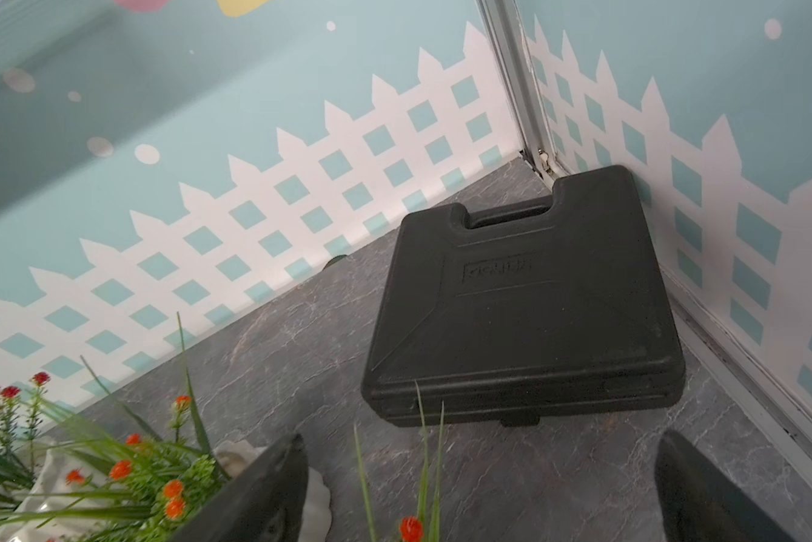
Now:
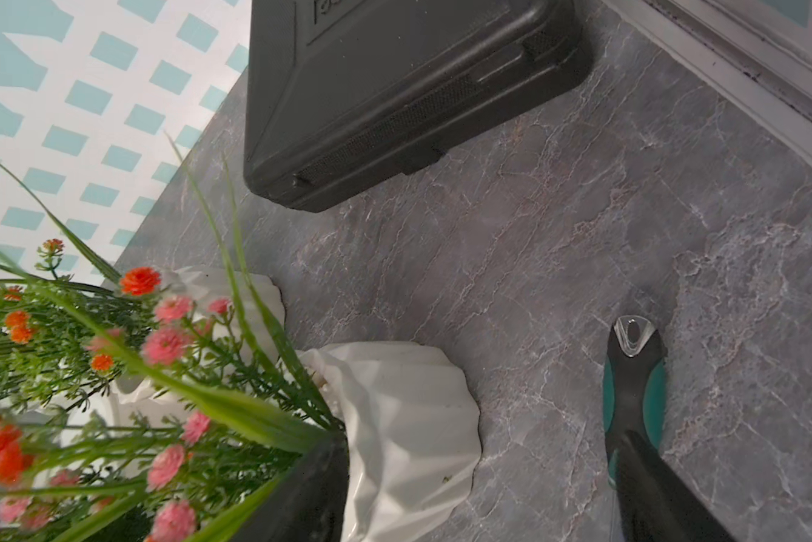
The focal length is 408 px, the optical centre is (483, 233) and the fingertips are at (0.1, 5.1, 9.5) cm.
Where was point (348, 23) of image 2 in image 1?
[496, 297]
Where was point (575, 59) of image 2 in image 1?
[675, 392]
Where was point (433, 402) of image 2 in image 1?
out of view
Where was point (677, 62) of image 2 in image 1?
[748, 418]
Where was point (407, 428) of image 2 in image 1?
out of view
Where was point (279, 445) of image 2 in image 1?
out of view
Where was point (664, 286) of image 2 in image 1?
out of view
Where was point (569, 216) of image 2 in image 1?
[658, 523]
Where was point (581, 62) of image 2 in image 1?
[676, 393]
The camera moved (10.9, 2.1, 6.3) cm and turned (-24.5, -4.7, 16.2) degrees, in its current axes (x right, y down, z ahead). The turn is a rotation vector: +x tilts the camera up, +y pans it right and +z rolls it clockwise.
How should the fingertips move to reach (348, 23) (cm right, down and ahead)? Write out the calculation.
Match in image 1: (496, 297)
Lens distortion: small
With the camera's turn undone = (496, 297) rotated by (24.5, 4.7, -16.2) degrees = (523, 110)
Parallax in x = 523 − 348 = 175 px
Pixels from centre = 523 − 483 = 40 px
Depth = (focal length × move right − pixels from centre × move ahead) / parallax = (408 × 10.9 − 40 × 6.3) / 175 = (4447.2 − 252) / 175 = 4195.2 / 175 = 24.0 cm
Right of the camera ≈ -7.9 cm
Down from the camera ≈ -11.5 cm
Offset = (right, down, depth) − fingertips = (-7.9, -11.5, 24.0) − (0.1, 5.1, 9.5) = (-8.0, -16.6, 14.5) cm
Between the fingers? no
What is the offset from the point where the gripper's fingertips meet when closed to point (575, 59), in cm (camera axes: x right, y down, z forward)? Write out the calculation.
Match in image 1: (675, 392)
Lens distortion: small
With the camera's turn undone = (675, 392) rotated by (24.5, 4.7, -16.2) degrees = (721, 151)
Parallax in x = 721 − 575 = 146 px
Pixels from centre = 721 − 483 = 238 px
Depth = (focal length × move right − pixels from centre × move ahead) / parallax = (408 × 10.9 − 238 × 6.3) / 146 = (4447.2 − 1499.4) / 146 = 2947.8 / 146 = 20.2 cm
Right of the camera ≈ 4.6 cm
Down from the camera ≈ -8.0 cm
Offset = (right, down, depth) − fingertips = (4.6, -8.0, 20.2) − (0.1, 5.1, 9.5) = (4.5, -13.1, 10.7) cm
Between the fingers? no
